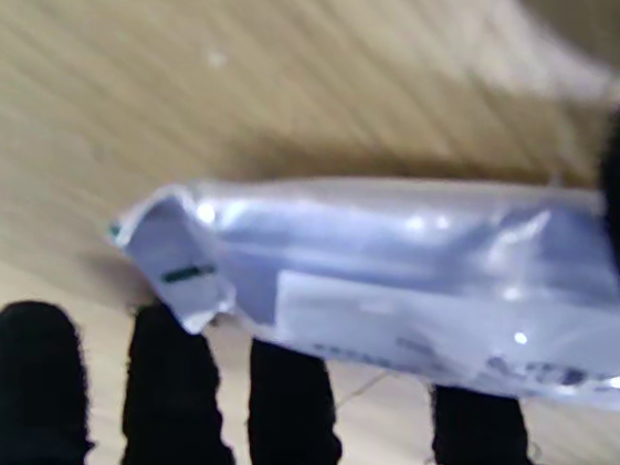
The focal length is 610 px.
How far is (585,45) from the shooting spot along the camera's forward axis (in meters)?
0.06

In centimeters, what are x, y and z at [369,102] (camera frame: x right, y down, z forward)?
(0.8, -1.6, 7.5)

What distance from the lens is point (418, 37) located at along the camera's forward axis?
0.07 m

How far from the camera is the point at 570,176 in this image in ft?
0.27

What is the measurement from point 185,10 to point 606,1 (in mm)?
43

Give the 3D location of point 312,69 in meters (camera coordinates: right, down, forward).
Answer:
(0.000, -0.019, 0.071)

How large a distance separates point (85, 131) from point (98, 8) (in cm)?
2.2

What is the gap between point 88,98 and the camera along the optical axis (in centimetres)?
7.9

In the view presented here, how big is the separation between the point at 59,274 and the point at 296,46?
0.08 m

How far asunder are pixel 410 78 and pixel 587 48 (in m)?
0.02

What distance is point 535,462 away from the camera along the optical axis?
22.6cm

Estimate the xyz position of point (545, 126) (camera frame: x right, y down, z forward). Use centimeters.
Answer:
(3.0, -1.3, 7.5)

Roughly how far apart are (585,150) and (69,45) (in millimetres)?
64

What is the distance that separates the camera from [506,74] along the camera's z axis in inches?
2.70

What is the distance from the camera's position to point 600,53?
6.5 centimetres

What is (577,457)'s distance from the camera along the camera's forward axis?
8.51 inches

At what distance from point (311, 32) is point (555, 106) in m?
0.03

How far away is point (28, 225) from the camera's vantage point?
10.8 cm
